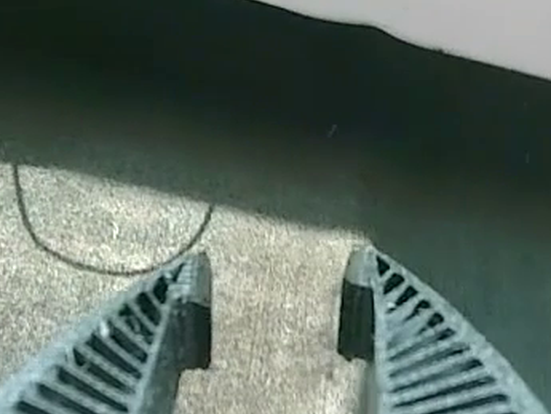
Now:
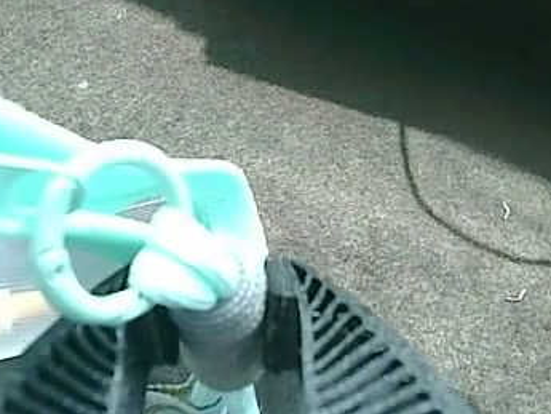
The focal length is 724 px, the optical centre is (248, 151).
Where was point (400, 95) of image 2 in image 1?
[14, 133]
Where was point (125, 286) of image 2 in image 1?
out of view
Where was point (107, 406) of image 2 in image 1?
on the gripper
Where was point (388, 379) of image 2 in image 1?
on the gripper
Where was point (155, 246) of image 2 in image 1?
out of view
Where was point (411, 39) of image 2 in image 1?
[23, 71]
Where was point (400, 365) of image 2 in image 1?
on the gripper
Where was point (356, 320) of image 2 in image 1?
on the gripper
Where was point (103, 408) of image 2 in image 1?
on the gripper
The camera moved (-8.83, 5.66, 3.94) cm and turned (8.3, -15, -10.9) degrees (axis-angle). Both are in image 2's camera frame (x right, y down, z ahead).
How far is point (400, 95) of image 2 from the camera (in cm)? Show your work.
In image 1: (14, 133)
Lens distortion: small
With the camera's turn undone = (14, 133) rotated by (-8.3, 15, 10.9) degrees = (207, 212)
Parallax in x = 207 - 400 = -193 px
Pixels from centre = 207 - 248 = -41 px
Depth = (focal length * move right - pixels from centre * move ahead) / parallax = (724 * (-8.83) - (-41) * 3.94) / (-193) = (-6392.92 - (-161.54)) / (-193) = -6231.38 / (-193) = 32.3 cm
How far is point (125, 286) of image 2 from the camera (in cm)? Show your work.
In image 1: out of view, so can't triangulate
Depth: about 12.0 cm
